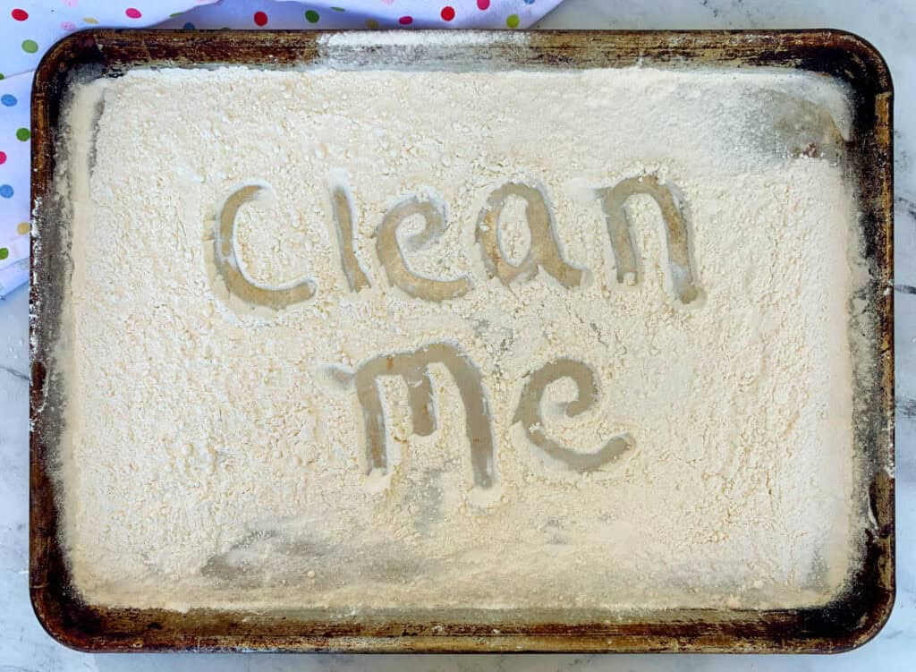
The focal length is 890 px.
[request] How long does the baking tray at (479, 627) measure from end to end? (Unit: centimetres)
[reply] It measures roughly 45.3cm.
